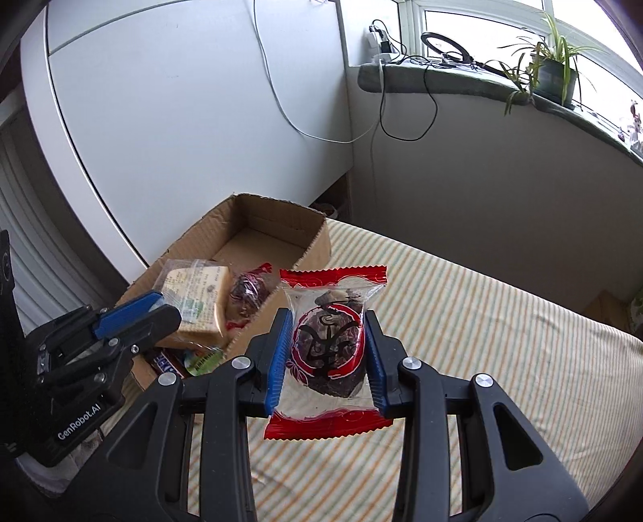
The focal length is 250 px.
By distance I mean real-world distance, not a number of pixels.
how far is it the point at (336, 407) to the point at (428, 301)
19.8 centimetres.

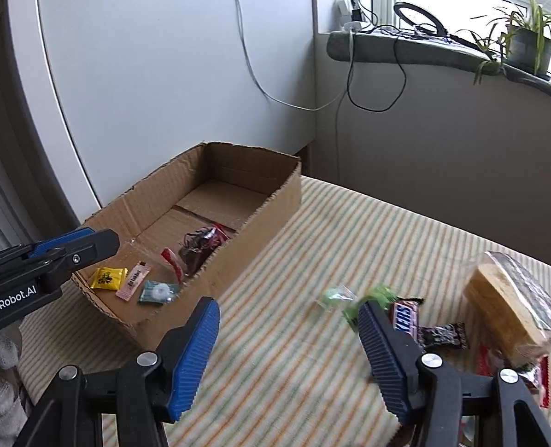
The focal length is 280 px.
how far is it the point at (277, 375) to the point at (218, 50)
48.3 centimetres.

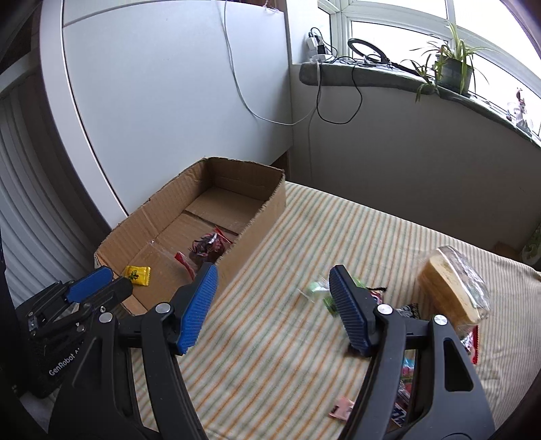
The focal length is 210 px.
how far is it the point at (385, 72) to the point at (160, 286)
71.5 centimetres.

